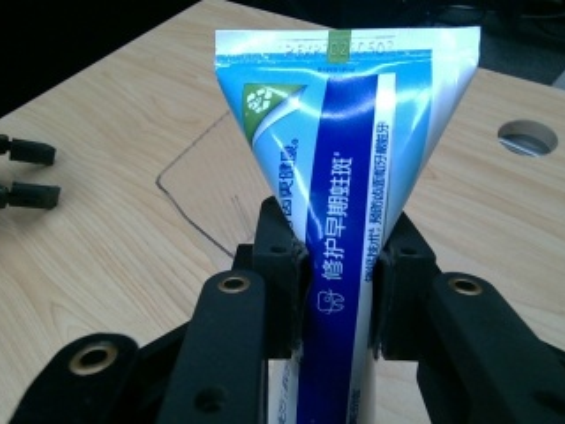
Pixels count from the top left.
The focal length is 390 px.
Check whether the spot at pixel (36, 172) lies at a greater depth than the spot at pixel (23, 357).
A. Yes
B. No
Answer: A
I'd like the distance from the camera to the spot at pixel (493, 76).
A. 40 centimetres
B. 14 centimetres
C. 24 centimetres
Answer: A
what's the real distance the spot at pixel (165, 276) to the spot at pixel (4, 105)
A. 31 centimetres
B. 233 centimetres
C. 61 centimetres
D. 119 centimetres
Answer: C
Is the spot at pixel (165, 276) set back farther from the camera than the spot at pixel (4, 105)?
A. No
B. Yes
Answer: A
